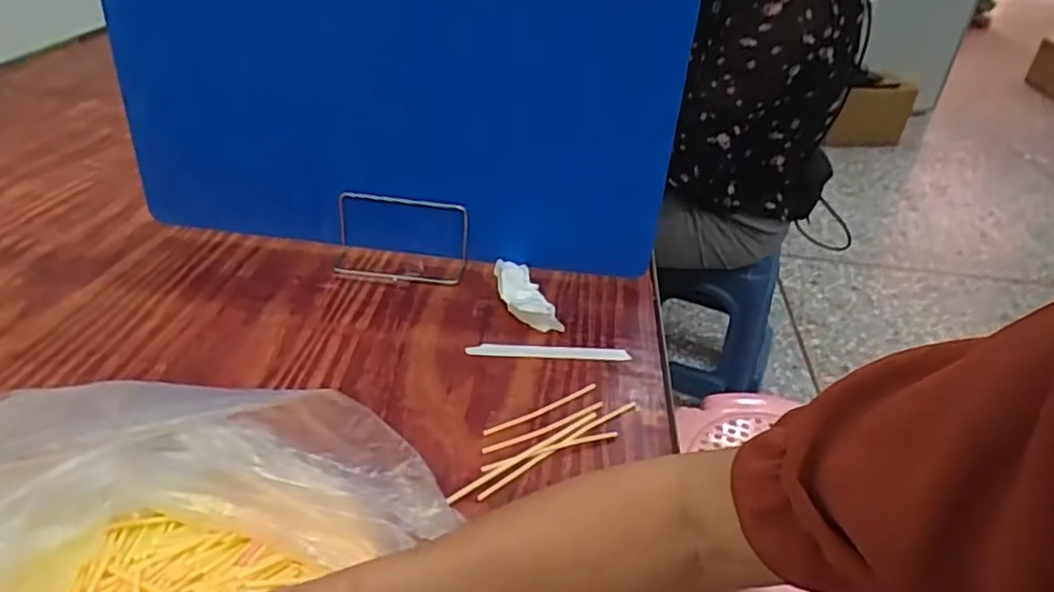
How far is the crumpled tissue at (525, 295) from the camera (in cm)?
75.3
